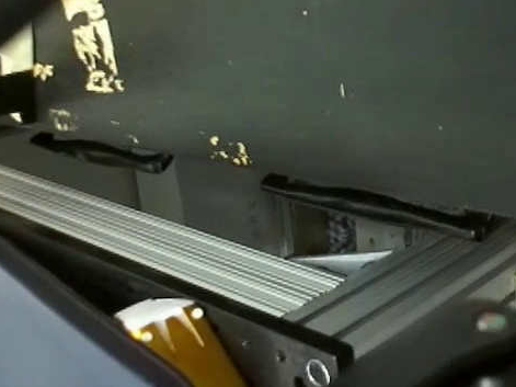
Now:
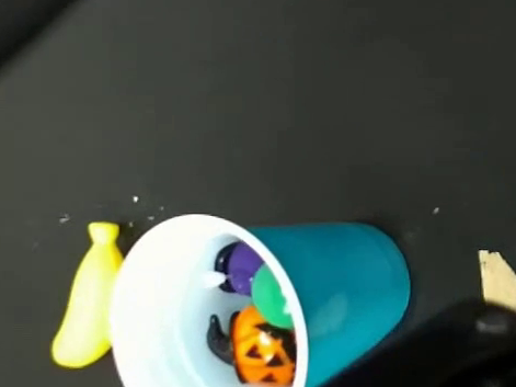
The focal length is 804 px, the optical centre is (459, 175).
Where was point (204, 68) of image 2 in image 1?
out of view
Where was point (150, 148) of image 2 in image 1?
out of view
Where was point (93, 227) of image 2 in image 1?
out of view
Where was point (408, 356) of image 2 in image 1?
on the gripper
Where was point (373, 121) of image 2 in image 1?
out of view
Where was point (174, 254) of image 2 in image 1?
out of view
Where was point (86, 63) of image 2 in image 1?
out of view
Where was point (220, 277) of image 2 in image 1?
out of view
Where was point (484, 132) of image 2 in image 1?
out of view
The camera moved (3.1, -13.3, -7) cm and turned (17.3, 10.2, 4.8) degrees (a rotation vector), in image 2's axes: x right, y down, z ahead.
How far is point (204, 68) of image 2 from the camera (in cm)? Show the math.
Match in image 1: out of view, so can't triangulate
Depth ≈ 46.1 cm
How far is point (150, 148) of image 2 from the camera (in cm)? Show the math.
Match in image 1: out of view, so can't triangulate
Depth ≈ 48.2 cm
